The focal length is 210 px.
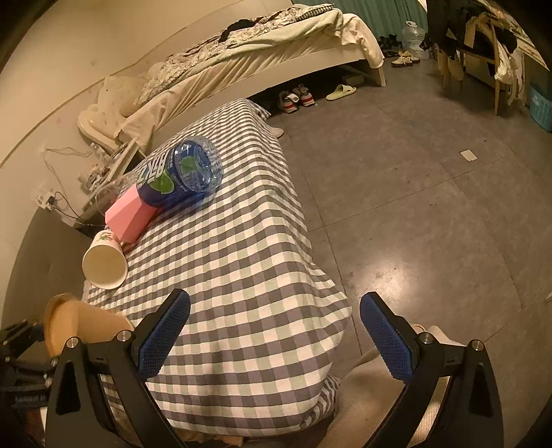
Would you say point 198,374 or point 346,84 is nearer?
point 198,374

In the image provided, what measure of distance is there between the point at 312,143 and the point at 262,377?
1.115 metres

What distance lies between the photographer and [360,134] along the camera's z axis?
0.961 m

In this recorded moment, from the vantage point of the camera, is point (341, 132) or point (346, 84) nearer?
point (341, 132)

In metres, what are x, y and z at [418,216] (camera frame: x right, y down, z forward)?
(0.507, -0.053, 0.636)

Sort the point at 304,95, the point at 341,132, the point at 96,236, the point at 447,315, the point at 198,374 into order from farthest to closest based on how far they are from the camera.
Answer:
1. the point at 304,95
2. the point at 341,132
3. the point at 447,315
4. the point at 96,236
5. the point at 198,374

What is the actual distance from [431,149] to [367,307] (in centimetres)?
102.9

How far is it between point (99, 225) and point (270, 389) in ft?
3.786

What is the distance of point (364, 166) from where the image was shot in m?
0.845

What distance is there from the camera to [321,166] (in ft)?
3.076

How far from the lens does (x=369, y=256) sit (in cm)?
64.8

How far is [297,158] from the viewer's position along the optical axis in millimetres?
1034

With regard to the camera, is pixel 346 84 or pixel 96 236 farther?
pixel 346 84

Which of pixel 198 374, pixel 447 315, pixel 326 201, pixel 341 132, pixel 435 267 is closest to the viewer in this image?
pixel 198 374

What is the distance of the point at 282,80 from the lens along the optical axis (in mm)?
1109

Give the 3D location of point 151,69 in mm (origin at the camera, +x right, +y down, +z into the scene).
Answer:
(-1171, -1532, 1305)

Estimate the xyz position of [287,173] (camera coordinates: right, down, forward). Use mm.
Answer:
(16, -81, 291)

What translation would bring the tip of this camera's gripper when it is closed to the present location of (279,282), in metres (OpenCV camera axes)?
(0.001, 0.002, 0.028)

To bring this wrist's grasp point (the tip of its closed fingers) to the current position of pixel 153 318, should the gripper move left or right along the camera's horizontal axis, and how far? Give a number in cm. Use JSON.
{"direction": "left", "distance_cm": 5.5}

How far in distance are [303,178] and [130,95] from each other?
1.954 meters

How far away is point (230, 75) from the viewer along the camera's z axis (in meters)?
1.045

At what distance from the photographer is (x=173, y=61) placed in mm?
1153

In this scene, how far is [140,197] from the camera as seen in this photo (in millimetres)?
252

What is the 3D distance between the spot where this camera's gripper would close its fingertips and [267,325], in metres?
0.034

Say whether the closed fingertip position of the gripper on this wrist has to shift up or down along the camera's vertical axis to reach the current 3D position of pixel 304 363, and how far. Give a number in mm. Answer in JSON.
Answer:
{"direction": "down", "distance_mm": 49}

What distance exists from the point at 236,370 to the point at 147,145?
63.96 inches

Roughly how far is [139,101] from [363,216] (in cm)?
170.3
